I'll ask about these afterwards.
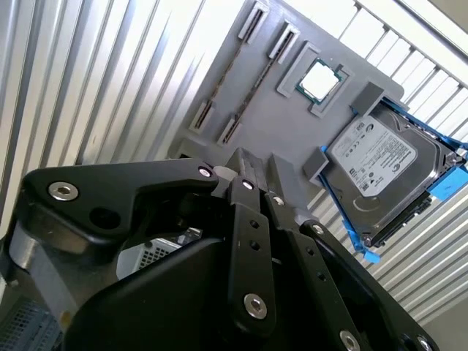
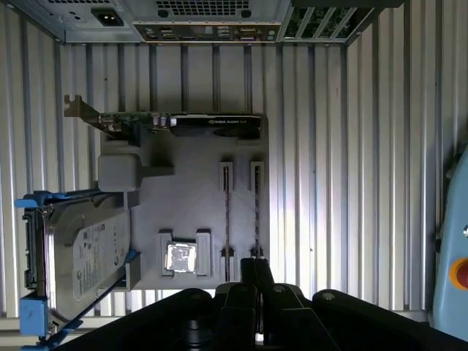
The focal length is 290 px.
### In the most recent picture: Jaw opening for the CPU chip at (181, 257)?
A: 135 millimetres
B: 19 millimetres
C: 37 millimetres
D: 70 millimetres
C: 37 millimetres

